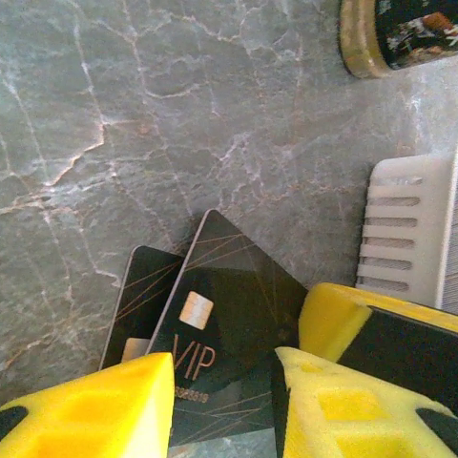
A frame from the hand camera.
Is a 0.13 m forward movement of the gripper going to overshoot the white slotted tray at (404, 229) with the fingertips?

yes

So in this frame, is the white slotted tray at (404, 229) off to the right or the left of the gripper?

right

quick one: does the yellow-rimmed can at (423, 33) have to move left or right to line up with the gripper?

left

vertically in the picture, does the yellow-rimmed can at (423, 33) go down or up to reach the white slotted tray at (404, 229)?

down

